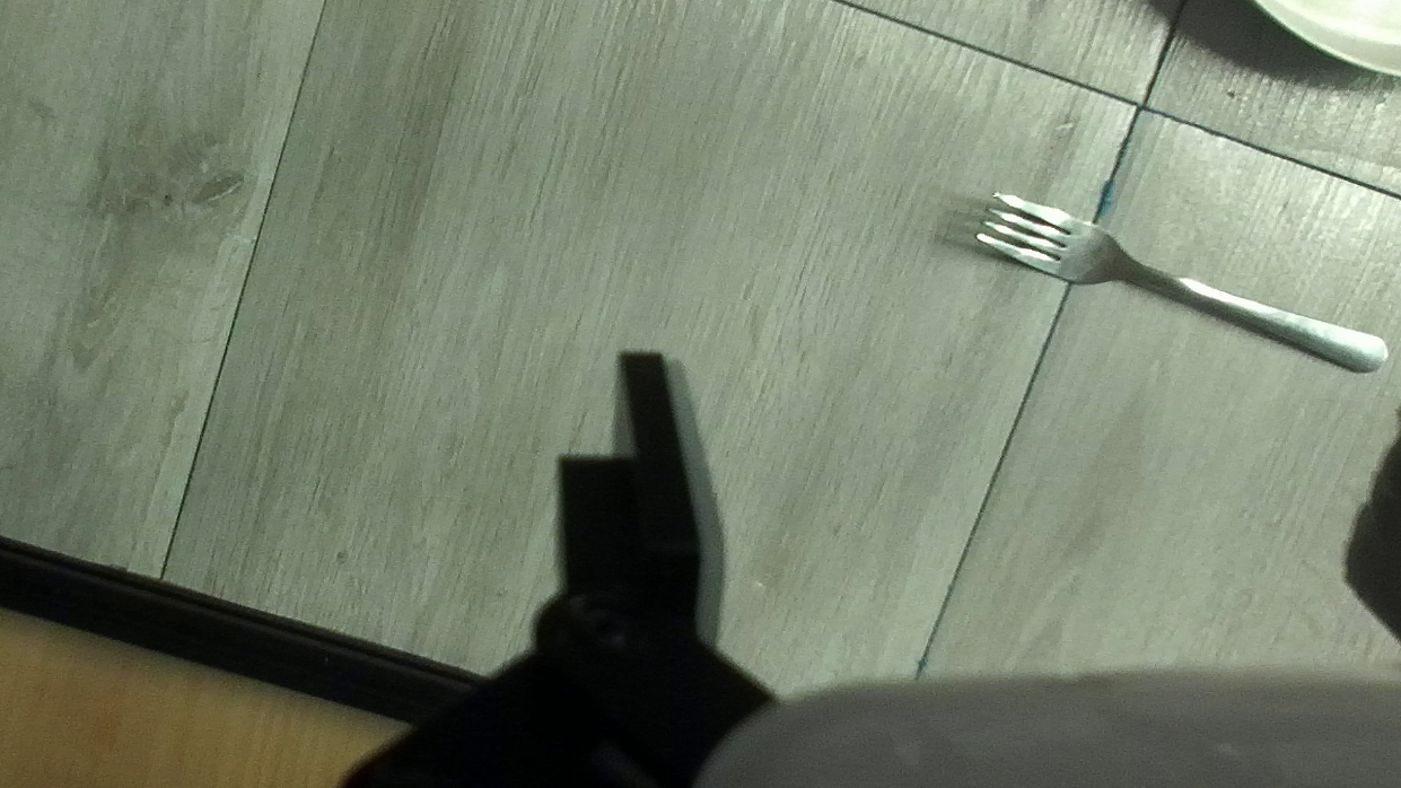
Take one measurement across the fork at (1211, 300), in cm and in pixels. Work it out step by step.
True span ≈ 17.3 cm
Edges: (991, 219), (1383, 363)
Span in pixels = √((1383 − 991)² + (363 − 219)²) = 418 px
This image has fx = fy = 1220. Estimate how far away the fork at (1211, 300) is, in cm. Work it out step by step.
Depth = focal length × true span / span in pixels = 1220 × 17.3 / 418 = 50.5 cm
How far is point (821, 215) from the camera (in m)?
0.47
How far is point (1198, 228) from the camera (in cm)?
47.5
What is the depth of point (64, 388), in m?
0.47
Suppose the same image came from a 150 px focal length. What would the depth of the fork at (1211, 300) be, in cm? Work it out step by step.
Depth = focal length × true span / span in pixels = 150 × 17.3 / 418 = 6.2 cm
